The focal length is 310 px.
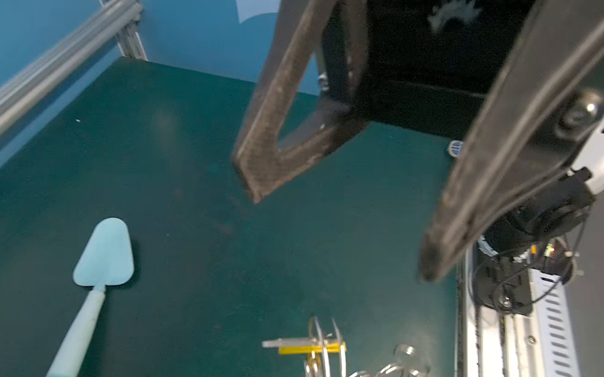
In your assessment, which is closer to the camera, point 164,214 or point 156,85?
point 164,214

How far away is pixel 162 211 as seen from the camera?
1.517 ft

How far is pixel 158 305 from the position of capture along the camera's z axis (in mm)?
371

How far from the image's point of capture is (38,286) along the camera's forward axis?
1.256 ft

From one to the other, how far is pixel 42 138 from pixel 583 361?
2.805 ft

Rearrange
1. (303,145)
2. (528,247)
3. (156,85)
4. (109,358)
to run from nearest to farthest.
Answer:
(303,145) → (109,358) → (528,247) → (156,85)

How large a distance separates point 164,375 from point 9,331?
196 millimetres

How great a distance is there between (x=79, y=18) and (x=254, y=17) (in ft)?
1.015

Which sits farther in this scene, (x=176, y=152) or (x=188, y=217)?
(x=176, y=152)

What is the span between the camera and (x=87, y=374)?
0.318 metres

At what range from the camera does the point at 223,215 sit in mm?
461

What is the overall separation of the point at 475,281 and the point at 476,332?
0.204 feet

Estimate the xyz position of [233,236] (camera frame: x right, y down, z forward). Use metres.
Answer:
(-0.098, 0.068, 0.438)

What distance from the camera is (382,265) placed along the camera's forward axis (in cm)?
41.7

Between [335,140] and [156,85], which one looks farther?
[156,85]

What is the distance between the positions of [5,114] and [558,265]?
811 mm

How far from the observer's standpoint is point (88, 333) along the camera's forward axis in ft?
1.086

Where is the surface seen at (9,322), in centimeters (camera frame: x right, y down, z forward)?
(-35.0, 14.8, 35.3)

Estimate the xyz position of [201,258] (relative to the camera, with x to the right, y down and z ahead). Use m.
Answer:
(-0.137, 0.092, 0.414)

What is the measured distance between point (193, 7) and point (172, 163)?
313mm

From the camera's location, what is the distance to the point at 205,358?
33.2 centimetres

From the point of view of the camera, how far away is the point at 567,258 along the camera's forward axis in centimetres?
41.2

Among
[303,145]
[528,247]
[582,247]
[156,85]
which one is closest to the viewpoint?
[303,145]
